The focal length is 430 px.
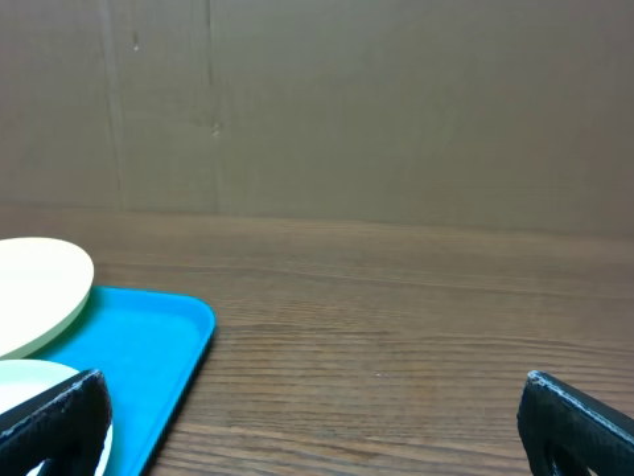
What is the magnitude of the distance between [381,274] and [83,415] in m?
0.42

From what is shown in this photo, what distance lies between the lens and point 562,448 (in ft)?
0.26

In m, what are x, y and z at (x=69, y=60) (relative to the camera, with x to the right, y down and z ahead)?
(-0.330, -0.237, 0.561)

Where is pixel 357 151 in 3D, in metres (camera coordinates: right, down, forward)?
(0.055, -0.118, 0.586)

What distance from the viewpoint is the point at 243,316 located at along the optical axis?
0.41m

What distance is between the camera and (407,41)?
1.724 feet

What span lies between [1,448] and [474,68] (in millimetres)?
582

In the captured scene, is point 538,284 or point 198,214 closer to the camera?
point 538,284

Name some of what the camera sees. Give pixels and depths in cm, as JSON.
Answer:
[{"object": "tray", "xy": [144, 351], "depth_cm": 35.8}, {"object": "cardboard wall", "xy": [316, 107], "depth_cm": 56.6}]

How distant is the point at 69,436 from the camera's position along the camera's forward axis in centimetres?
8.0

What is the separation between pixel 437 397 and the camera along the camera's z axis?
1.073 feet

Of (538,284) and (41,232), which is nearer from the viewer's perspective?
(538,284)

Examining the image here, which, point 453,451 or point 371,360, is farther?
point 371,360

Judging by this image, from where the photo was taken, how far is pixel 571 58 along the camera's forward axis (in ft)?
1.71

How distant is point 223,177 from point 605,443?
0.59 metres

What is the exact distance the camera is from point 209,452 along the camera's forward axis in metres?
0.28

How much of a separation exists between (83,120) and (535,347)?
621 millimetres

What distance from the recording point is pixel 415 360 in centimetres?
36.5
